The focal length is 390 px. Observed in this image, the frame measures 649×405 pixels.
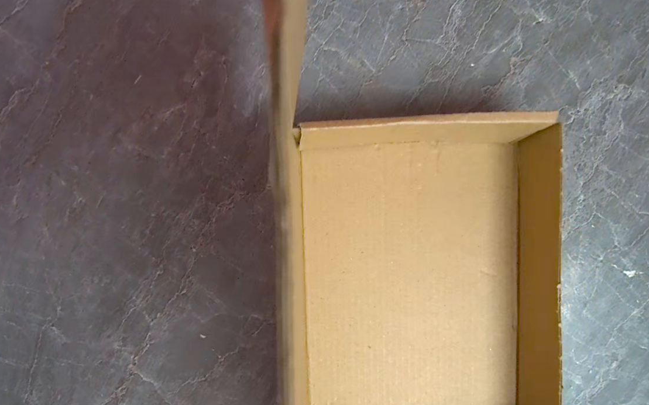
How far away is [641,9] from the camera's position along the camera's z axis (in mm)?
275

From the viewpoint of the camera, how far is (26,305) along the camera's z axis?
242 mm

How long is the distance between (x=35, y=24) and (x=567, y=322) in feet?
1.27

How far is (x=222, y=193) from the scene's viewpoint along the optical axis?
0.25m

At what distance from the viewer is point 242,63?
0.26 metres

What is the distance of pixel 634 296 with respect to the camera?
0.882ft

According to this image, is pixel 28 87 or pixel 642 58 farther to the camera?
pixel 642 58

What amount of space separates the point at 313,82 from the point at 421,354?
0.577 feet

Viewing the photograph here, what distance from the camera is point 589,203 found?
0.27 m

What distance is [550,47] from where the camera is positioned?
0.27m

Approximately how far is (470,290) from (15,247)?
0.30 metres

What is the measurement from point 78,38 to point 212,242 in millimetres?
148

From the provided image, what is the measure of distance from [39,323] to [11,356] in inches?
1.18

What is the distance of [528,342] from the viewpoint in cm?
24.9

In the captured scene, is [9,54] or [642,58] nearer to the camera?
[9,54]

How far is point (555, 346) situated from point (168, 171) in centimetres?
25.2

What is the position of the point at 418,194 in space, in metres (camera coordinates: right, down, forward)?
(0.057, -0.003, 0.256)

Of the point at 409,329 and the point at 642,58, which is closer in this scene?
the point at 409,329

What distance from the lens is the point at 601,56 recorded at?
272 mm

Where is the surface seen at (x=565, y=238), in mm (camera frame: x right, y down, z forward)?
(152, 23, 267)

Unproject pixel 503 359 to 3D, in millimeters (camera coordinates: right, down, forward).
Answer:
(113, 95, 256)
